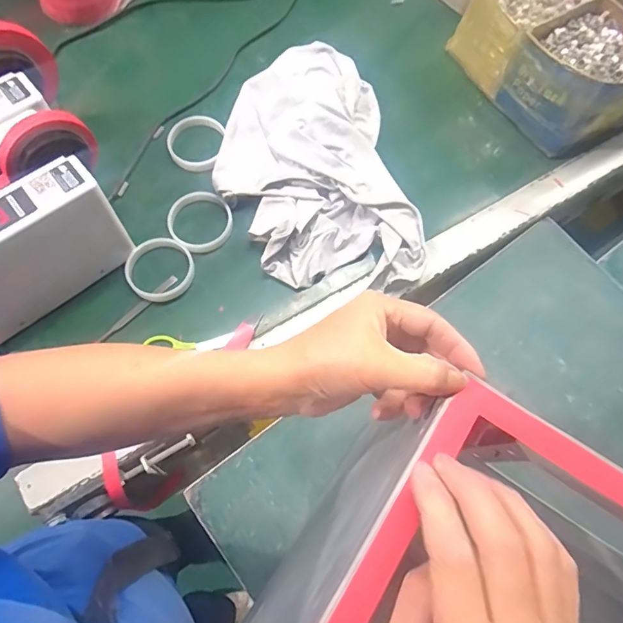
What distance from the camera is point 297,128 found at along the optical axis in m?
0.629

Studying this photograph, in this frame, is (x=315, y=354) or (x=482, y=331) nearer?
(x=315, y=354)

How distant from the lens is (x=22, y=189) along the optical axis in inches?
18.34

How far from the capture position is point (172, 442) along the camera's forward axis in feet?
1.738

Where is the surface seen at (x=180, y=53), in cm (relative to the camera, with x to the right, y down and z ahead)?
(-20.1, -39.4, 71.9)

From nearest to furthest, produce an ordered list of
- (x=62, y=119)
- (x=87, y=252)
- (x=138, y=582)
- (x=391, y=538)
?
(x=391, y=538), (x=138, y=582), (x=62, y=119), (x=87, y=252)

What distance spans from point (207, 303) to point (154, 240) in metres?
0.107

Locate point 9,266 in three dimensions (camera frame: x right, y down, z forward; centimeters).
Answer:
(-34.2, -5.1, 52.3)

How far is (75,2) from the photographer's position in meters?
0.725

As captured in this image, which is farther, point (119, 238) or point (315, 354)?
point (119, 238)

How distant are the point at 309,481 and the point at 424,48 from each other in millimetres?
686

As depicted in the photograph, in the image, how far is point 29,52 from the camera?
0.547 meters

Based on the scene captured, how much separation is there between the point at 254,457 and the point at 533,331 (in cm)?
38.1

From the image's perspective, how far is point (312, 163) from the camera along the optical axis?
0.629 metres

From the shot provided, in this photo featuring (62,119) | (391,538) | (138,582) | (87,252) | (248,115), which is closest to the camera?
(391,538)

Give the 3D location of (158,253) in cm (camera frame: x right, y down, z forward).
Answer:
(-19.7, -7.4, 59.6)

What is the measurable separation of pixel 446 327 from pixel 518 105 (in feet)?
1.887

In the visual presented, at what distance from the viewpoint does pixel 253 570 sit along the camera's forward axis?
1.593ft

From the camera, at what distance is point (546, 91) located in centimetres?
63.4

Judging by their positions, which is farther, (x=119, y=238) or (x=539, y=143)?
(x=539, y=143)

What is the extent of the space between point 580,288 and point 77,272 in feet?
2.106

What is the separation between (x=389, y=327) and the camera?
262 mm
